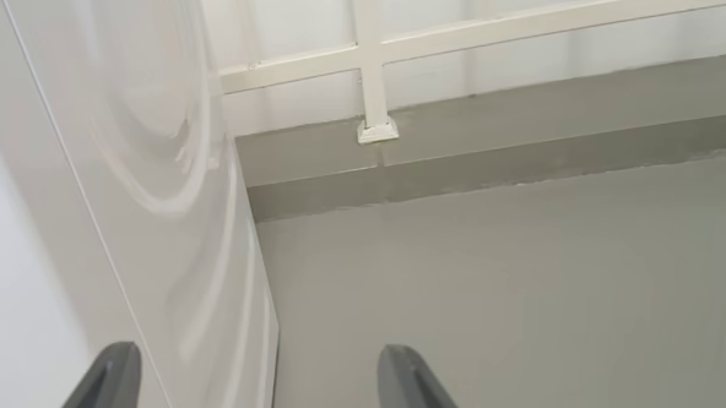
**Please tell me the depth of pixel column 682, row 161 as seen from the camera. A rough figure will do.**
~45 in

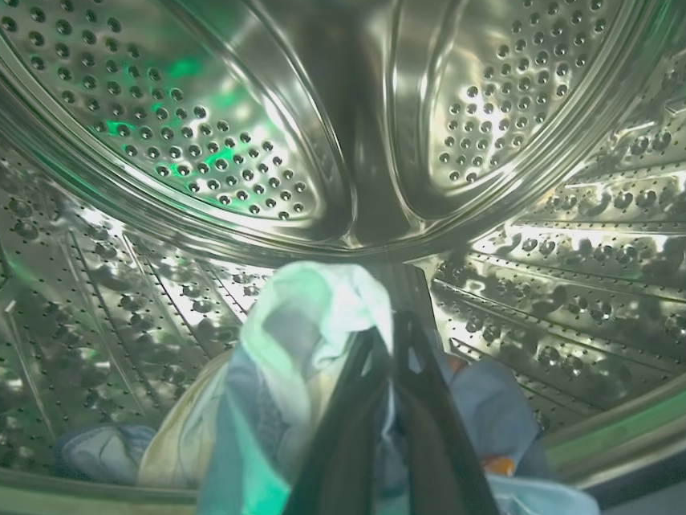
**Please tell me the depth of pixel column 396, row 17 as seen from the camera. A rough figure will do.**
~11 in

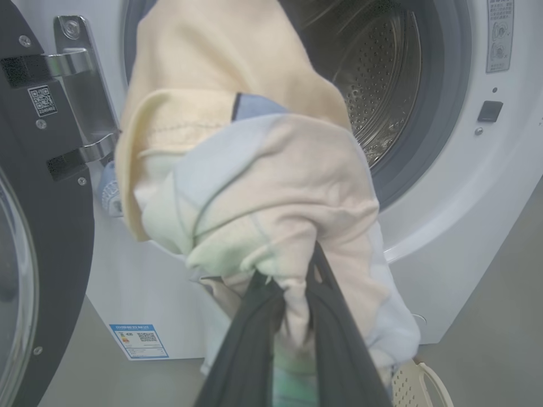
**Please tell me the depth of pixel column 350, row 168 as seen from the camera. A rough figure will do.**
~4 in

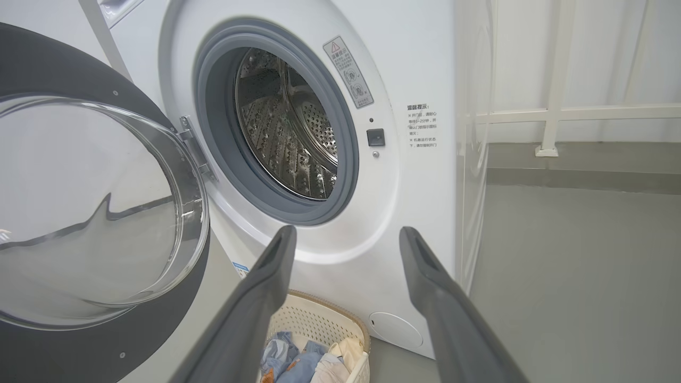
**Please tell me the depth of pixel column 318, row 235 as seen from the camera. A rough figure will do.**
~20 in

